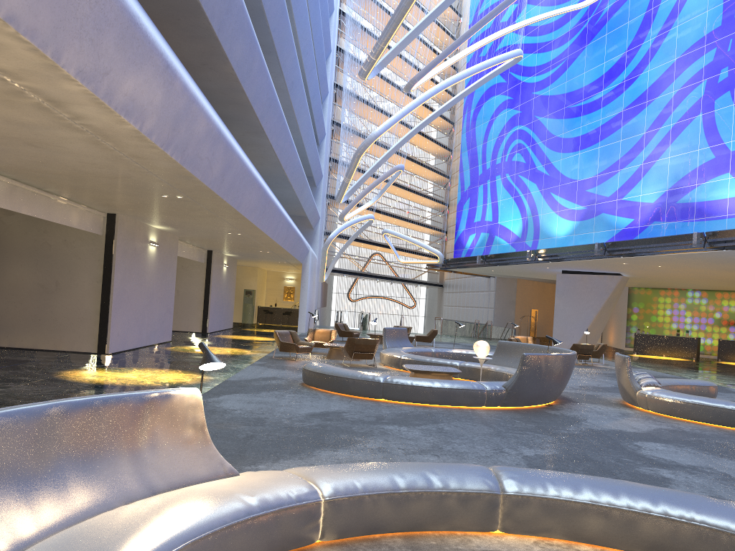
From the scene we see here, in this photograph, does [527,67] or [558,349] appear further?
[527,67]

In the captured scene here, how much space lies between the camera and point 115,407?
3.85 metres

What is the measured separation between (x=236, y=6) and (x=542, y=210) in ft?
79.6

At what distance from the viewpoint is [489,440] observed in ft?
26.8

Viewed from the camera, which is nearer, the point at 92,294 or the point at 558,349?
the point at 558,349

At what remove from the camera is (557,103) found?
31.8 metres

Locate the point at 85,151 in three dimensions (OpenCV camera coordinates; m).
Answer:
(-3.84, -1.98, 8.64)

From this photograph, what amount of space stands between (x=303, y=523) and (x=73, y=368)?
32.9 feet

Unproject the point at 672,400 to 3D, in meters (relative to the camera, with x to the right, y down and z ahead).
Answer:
(5.31, 1.80, 11.09)

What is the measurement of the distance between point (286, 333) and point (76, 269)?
5.58 m

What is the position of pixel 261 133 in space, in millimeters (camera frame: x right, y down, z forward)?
(-3291, -5105, 19776)

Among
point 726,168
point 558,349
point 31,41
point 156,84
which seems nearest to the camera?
point 31,41

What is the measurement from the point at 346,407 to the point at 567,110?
84.1ft

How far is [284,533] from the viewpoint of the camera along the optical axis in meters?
3.97

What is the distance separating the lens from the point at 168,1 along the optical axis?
11.2m

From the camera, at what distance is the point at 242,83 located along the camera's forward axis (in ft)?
43.1

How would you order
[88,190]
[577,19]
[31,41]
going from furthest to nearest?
1. [577,19]
2. [88,190]
3. [31,41]

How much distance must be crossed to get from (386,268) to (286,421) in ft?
142

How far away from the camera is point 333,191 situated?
44848 mm

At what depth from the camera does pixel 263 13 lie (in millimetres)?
16981

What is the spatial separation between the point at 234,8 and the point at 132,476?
9239mm

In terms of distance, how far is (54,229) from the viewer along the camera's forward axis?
15455 millimetres
